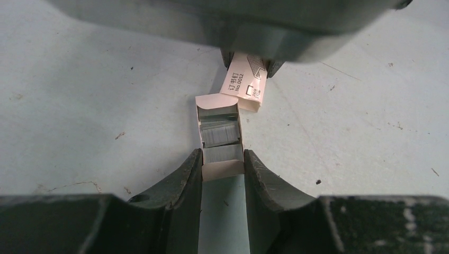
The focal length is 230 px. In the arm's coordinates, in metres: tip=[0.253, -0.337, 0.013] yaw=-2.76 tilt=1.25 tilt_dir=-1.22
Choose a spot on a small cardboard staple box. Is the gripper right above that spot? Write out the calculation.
Small cardboard staple box: pixel (226, 168)
Going straight down, the gripper lands at: (223, 154)
Offset right in the image ≈ 0.003 m
Offset up in the image ≈ -0.010 m
Image right, in the arm's axes = (cos(yaw), sin(yaw)) = (cos(-2.76), sin(-2.76)) = (-0.928, -0.372)
Image up, in the arm's axes = (-sin(yaw), cos(yaw)) = (0.372, -0.928)
Move = offset right × image right + offset up × image up = 0.003 × (-0.928, -0.372) + (-0.010) × (0.372, -0.928) = (-0.007, 0.008) m
New position = tip + move = (0.253, -0.337) + (-0.007, 0.008) = (0.246, -0.329) m
Distance to move = √((-0.007)² + 0.008²) = 0.011 m
Lined up (within 0.02 m)? 0.011 < 0.02, so yes
